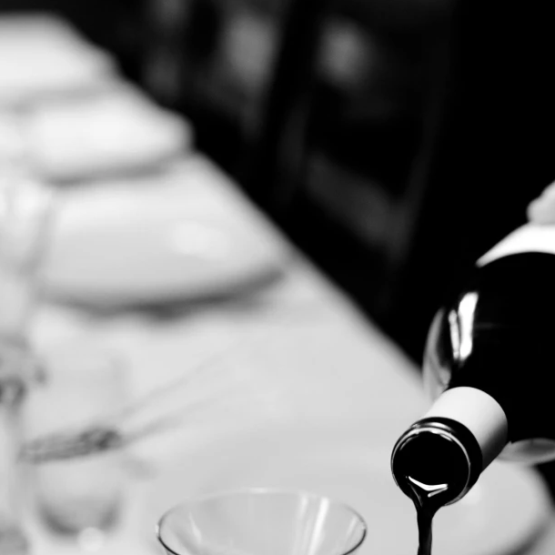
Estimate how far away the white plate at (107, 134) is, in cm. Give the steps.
Edge pixels: (26, 156), (184, 123)
True size ≈ 22.0 cm
Size in the image = √((184 - 26)² + (156 - 123)²) = 161 px
Focal length ≈ 1910 px
Depth = focal length × true size / size in the image = 1910 × 22.0 / 161 = 261.0 cm
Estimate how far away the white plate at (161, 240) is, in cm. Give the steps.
Edge pixels: (42, 255), (283, 253)
True size ≈ 25.7 cm
Size in the image = √((283 - 42)² + (255 - 253)²) = 241 px
Depth = focal length × true size / size in the image = 1910 × 25.7 / 241 = 203.7 cm
